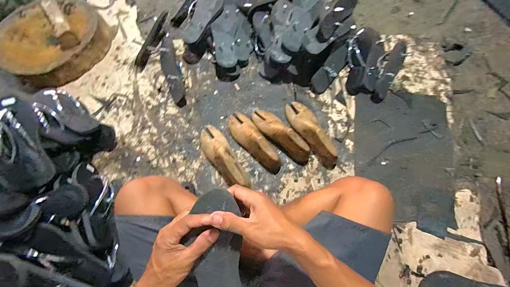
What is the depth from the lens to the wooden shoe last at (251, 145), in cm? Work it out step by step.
Edge pixels: (230, 115), (278, 172)
Physical size across the view ≈ 23.0 cm
Size in pixels = √((278 − 230)² + (172 − 115)²) = 75 px
Focal length ≈ 220 px
Depth = focal length × physical size ÷ size in pixels = 220 × 23.0 ÷ 75 = 67.5 cm
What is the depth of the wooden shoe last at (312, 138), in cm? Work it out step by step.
Edge pixels: (286, 105), (335, 165)
Physical size across the view ≈ 24.9 cm
Size in pixels = √((335 − 286)² + (165 − 105)²) = 77 px
Depth = focal length × physical size ÷ size in pixels = 220 × 24.9 ÷ 77 = 71.1 cm
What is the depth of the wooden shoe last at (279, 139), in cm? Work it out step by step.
Edge pixels: (254, 110), (309, 158)
Physical size across the view ≈ 23.1 cm
Size in pixels = √((309 − 254)² + (158 − 110)²) = 73 px
Depth = focal length × physical size ÷ size in pixels = 220 × 23.1 ÷ 73 = 69.6 cm
